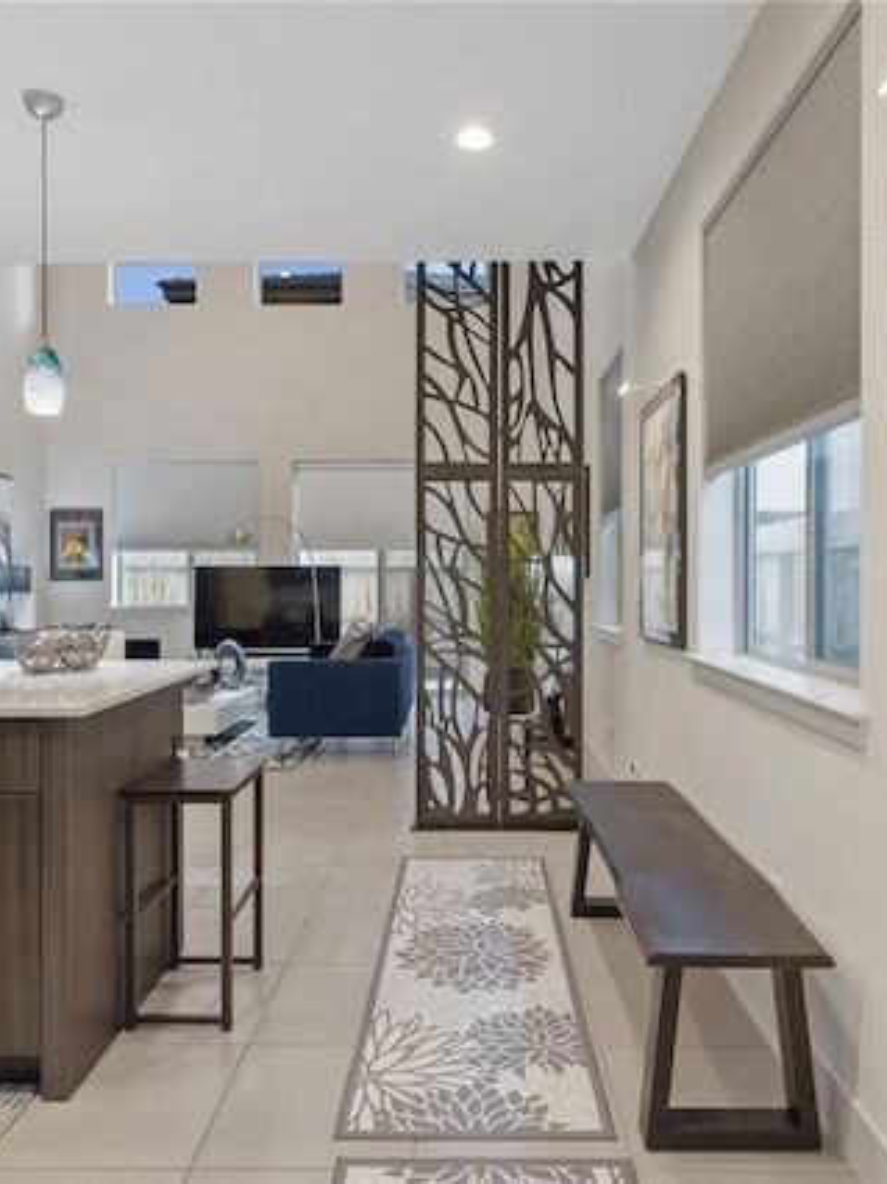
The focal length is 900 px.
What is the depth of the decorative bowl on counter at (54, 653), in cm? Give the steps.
Edge pixels: (9, 640), (112, 636)
Actual size: about 33.0 cm
Size in the image = sqrt((112 - 9)^2 + (640 - 636)^2) = 103 px
Distance from the camera = focal length * actual size / size in the image = 900 * 33.0 / 103 = 288.3 cm
